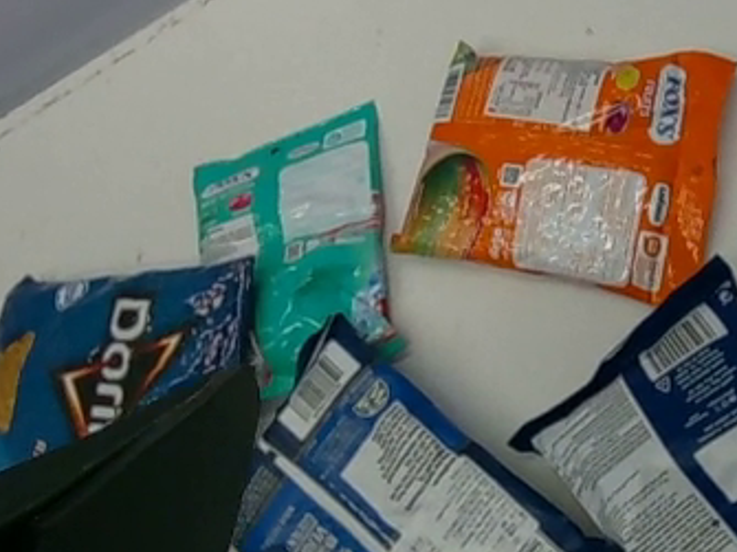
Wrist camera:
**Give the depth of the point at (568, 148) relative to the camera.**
Looks like 43.3 cm.

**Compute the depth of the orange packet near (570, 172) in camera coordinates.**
The depth is 43.1 cm.

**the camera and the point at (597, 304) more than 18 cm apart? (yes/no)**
yes

